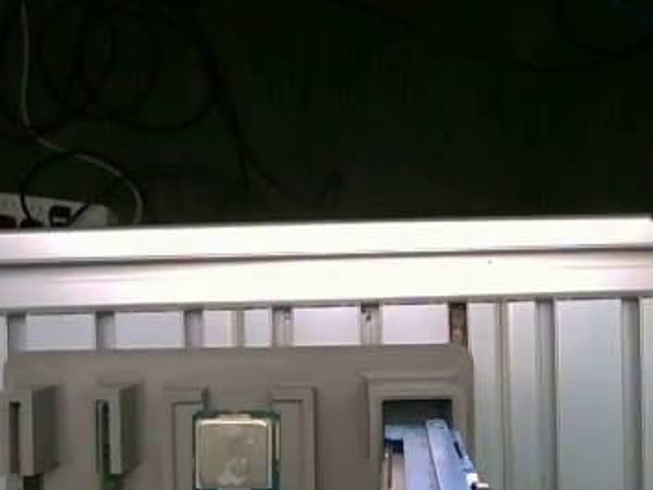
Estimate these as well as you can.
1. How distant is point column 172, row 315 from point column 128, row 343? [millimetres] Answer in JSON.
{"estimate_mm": 23}
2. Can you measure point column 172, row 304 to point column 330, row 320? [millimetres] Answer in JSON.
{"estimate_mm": 71}
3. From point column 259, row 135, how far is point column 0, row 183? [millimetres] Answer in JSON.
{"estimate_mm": 415}
